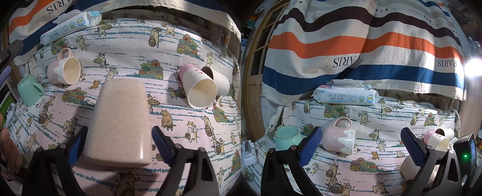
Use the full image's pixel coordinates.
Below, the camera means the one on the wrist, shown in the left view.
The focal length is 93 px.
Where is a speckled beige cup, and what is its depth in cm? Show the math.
Pixel: (119, 120)
Edges: (89, 122), (150, 122)
Size in the image = 150 − 89 = 61 px
Actual size ≈ 6.1 cm
Distance = focal length × actual size ÷ size in the image = 93 × 6.1 ÷ 61 = 9.3 cm
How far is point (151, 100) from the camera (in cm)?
18.8
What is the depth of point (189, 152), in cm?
5.7
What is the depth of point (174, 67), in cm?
22.5
